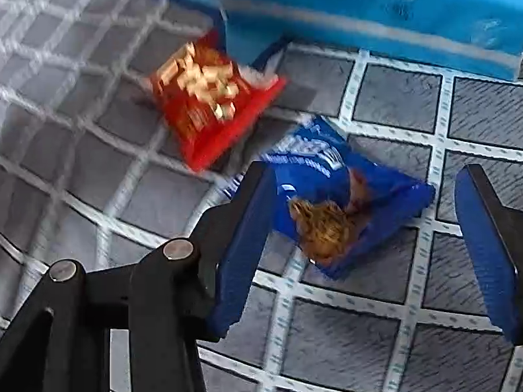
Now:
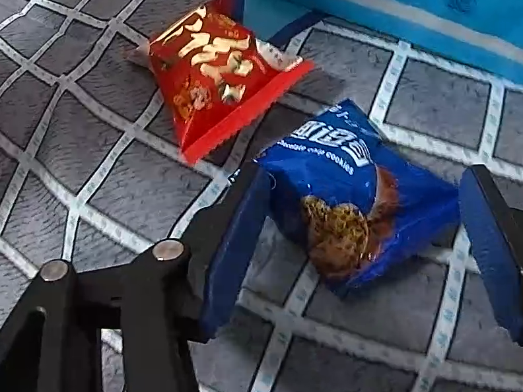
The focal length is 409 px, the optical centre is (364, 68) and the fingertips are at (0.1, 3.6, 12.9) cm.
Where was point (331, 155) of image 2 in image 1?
[310, 162]
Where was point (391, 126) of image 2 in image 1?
[358, 122]
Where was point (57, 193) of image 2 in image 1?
[87, 214]
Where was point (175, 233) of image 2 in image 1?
[186, 232]
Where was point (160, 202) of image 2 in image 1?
[177, 208]
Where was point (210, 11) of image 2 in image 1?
[197, 46]
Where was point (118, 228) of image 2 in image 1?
[144, 234]
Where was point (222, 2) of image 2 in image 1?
[206, 37]
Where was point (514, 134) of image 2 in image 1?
[465, 116]
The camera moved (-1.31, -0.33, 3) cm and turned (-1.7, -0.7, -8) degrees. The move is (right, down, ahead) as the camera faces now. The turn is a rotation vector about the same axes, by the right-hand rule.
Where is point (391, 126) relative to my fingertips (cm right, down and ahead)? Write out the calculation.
Same point in image 1: (358, 122)
Lens distortion: small
Corrected for the turn = (358, 122) rotated by (1.7, 0.7, 8) degrees = (356, 109)
Parallax in x = 356 - 391 = -35 px
Pixels from centre = 356 - 364 = -8 px
Depth = (focal length * move right - pixels from centre * move ahead) / parallax = (409 * (-1.31) - (-8) * 3) / (-35) = (-535.79 - (-24)) / (-35) = -511.79 / (-35) = 14.6 cm
Right of the camera = (x - centre x) * depth / focal length = (391 - 364) * 14.6 / 409 = 1.0 cm
Down from the camera = (y - centre y) * depth / focal length = (126 - 68) * 14.6 / 409 = 2.1 cm
From the fingertips = (right, down, depth) - fingertips = (1.0, 2.1, 14.6) - (0.1, 3.6, 12.9) = (0.9, -1.5, 1.7) cm
Would the fingertips close on that exact spot? no
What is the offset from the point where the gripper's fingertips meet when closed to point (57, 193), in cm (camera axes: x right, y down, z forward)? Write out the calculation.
Same point in image 1: (87, 214)
Lens distortion: too large to triangulate
Estimated depth ≈ 11.6 cm
Right of the camera ≈ -11.5 cm
Down from the camera ≈ 4.7 cm
From the fingertips = (right, down, depth) - fingertips = (-11.5, 4.7, 11.6) - (0.1, 3.6, 12.9) = (-11.6, 1.1, -1.3) cm
Would the fingertips close on that exact spot? no
